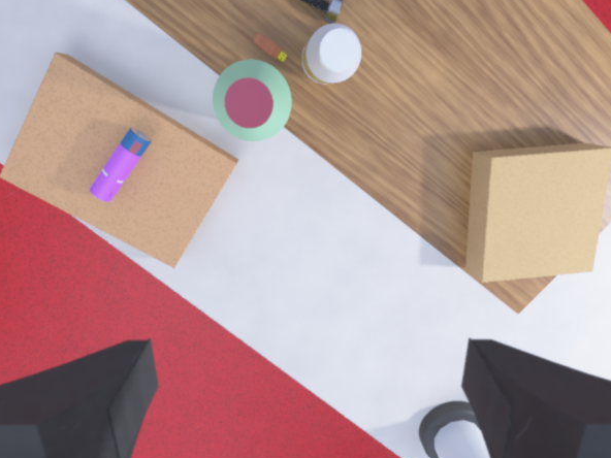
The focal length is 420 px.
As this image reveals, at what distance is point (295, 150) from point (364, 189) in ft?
0.28

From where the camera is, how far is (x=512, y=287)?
50.1cm

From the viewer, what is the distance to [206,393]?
1479mm

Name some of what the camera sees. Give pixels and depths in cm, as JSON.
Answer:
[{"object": "plug", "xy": [269, 47], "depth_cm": 39.3}, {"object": "battery", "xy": [120, 164], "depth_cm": 37.6}, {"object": "bottle", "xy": [331, 54], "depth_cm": 31.9}, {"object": "box", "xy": [85, 142], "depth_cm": 38.8}, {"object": "bolt", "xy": [318, 2], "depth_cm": 37.7}]

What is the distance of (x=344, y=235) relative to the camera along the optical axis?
46.4cm

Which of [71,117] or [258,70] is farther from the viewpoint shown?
[71,117]

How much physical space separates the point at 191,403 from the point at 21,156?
1.30m

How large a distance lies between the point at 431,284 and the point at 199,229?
0.27 meters

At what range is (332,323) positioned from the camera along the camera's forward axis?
1.631 ft

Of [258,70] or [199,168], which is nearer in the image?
[258,70]

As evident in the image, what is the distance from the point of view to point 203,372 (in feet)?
4.76

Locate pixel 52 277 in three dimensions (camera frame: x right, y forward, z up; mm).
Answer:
(-787, 1303, -152)

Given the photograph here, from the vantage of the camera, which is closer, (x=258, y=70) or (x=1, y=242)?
(x=258, y=70)

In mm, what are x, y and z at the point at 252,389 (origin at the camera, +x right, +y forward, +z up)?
(-188, 1488, -570)

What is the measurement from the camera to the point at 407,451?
1.862ft

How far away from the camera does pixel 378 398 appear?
0.54m

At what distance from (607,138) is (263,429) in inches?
57.45

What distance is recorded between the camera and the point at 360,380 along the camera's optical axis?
1.724ft
